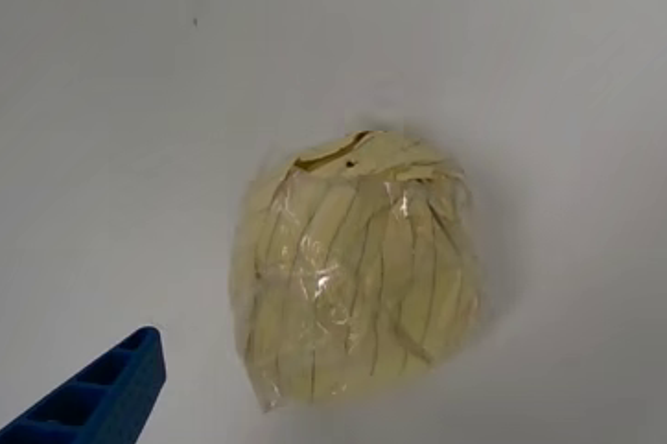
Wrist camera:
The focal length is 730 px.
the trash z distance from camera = 6.0in
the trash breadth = 2.3in
